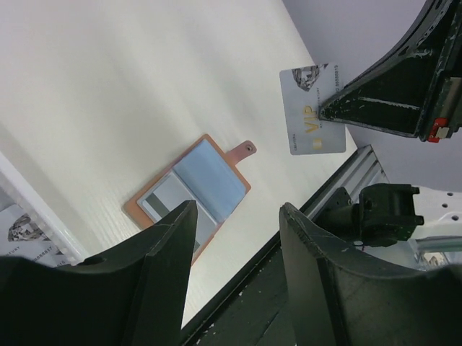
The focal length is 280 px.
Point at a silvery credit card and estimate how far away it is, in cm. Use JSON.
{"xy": [308, 86], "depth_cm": 24.9}
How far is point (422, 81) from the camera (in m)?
0.208
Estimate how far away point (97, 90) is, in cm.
31.9
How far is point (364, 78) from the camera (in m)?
0.226
